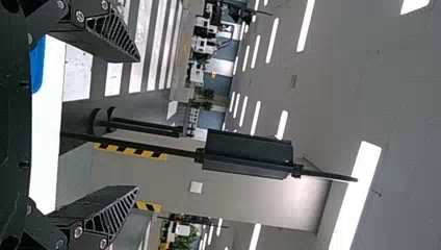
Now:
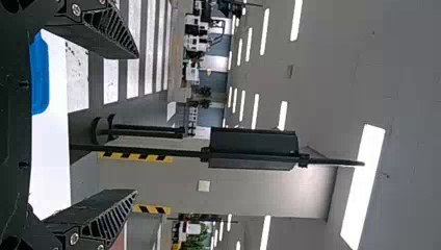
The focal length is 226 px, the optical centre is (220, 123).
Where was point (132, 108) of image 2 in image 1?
[132, 103]
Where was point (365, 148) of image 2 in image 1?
[360, 164]
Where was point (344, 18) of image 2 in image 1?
[351, 34]
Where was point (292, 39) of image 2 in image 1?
[299, 50]
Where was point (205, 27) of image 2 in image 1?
[214, 30]
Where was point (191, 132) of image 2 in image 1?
[190, 133]
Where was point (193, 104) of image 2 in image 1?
[195, 105]
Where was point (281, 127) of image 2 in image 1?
[279, 136]
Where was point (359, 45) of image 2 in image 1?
[363, 62]
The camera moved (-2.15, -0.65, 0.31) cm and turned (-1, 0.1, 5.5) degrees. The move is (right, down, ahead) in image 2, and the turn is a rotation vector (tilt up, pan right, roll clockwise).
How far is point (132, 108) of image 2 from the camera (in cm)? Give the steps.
In image 1: (132, 103)
Lens distortion: small
Corrected for the turn = (132, 103) rotated by (1, -0.1, -5.5) degrees = (130, 108)
Disparity in x = 130 − 132 = -2 px, too small to triangulate
Depth by eye ≈ 318.8 cm
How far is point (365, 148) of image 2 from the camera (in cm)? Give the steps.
In image 1: (360, 164)
Lens distortion: small
Corrected for the turn = (360, 164) rotated by (1, -0.1, -5.5) degrees = (362, 146)
Disparity in x = 362 − 365 = -3 px, too small to triangulate
Depth by eye ≈ 210.7 cm
